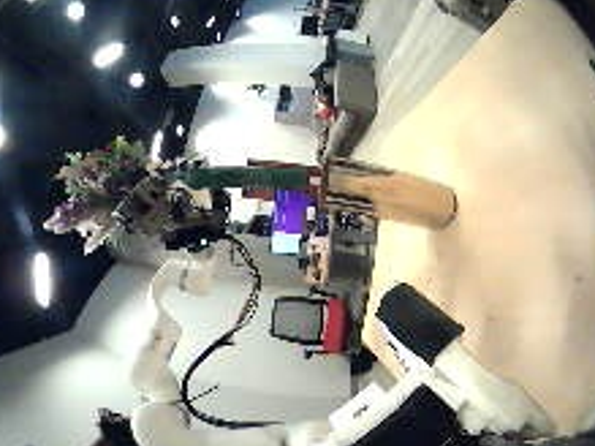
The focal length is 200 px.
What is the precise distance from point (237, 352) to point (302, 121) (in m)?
4.16

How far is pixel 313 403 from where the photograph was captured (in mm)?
1577

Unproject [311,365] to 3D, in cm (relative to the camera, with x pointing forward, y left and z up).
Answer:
(193.8, -17.9, -155.8)

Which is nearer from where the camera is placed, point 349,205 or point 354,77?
point 349,205

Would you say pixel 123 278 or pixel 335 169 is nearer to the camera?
pixel 335 169

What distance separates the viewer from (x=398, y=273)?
56.4cm

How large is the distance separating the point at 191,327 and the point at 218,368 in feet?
1.96

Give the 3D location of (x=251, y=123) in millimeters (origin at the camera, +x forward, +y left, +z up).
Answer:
(4046, 920, 2088)

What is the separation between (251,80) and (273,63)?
0.58 m

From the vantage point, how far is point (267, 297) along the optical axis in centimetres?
261.5

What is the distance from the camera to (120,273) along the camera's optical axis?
7.936ft

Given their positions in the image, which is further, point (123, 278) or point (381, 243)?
point (123, 278)

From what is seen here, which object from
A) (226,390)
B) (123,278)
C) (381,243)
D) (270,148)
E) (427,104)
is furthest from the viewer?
(270,148)

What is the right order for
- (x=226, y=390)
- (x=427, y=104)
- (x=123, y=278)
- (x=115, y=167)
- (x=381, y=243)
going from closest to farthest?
1. (x=115, y=167)
2. (x=427, y=104)
3. (x=381, y=243)
4. (x=226, y=390)
5. (x=123, y=278)

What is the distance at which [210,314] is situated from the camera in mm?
2223

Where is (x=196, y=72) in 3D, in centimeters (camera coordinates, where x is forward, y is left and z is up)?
(289.1, 165.4, 269.1)

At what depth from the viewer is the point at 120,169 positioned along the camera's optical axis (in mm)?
298

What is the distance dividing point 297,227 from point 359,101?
5.852ft

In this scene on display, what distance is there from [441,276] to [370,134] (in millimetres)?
2658

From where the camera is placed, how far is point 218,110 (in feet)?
13.15

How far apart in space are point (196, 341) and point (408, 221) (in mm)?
2394

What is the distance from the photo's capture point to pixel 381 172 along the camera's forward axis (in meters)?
0.37

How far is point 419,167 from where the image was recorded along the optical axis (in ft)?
1.73
